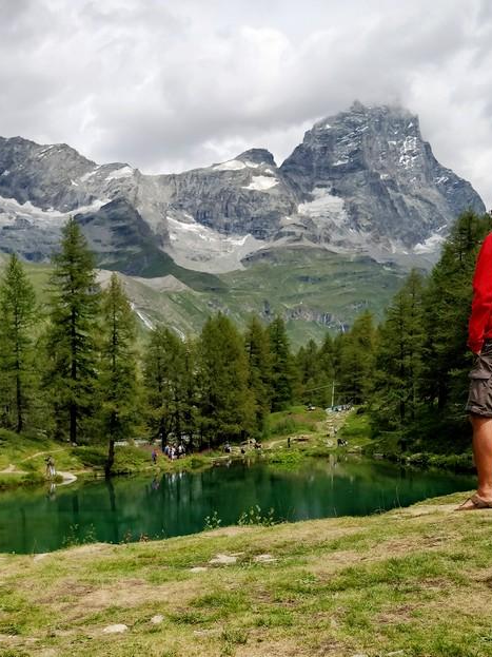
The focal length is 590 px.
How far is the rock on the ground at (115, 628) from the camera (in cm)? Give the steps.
Opposite edges: (102, 630), (128, 627)
Physical span ≈ 29.4 cm
Span in the image = √((128 − 102)² + (630 − 627)²) = 26 px
Depth = focal length × physical span / span in the image = 590 × 29.4 / 26 = 667.2 cm
